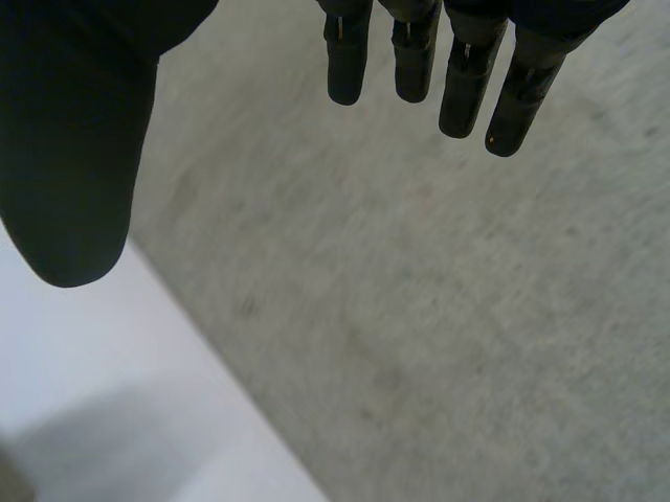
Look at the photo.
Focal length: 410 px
Depth reading at the spot at [329, 270]?
=> About 0.533 m.
In this picture, how far from the camera is the spot at [662, 363]?
=> About 0.473 m.
Calculate the distance from the spot at [662, 363] to the spot at [451, 199].
=> About 0.306 m.
Please determine how far apart the spot at [329, 270] and the spot at [630, 460] are.
=> About 0.415 m.
Give me the depth of the spot at [630, 460].
=> About 0.472 m.
